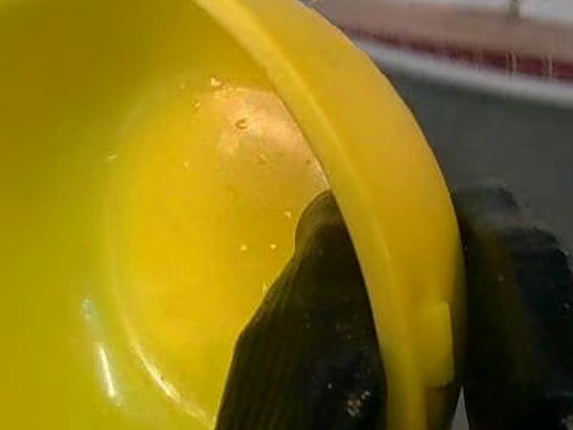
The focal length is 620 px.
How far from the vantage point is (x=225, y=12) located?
60 millimetres

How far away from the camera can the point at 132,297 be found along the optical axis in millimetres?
152

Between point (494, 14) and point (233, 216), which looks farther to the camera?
point (494, 14)

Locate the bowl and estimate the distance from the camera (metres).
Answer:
[85, 173], 0.147 metres

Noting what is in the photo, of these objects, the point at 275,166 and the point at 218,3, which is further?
the point at 275,166

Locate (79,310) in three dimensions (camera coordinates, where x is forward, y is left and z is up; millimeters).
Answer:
(152, 47, -22)

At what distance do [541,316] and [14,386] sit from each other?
0.406 feet

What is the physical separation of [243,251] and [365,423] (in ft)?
0.27

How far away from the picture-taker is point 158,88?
135 mm

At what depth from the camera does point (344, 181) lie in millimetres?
57

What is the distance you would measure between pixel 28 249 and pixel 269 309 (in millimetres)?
98

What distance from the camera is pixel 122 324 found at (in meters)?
0.15

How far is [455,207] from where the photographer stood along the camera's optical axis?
7.7cm

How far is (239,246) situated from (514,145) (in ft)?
0.73

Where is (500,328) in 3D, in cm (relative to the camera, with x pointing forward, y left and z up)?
(6.0, -2.1, -1.1)

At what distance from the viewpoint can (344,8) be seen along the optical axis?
342 millimetres

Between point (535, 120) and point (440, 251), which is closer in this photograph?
point (440, 251)

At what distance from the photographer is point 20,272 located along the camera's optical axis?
0.486 ft
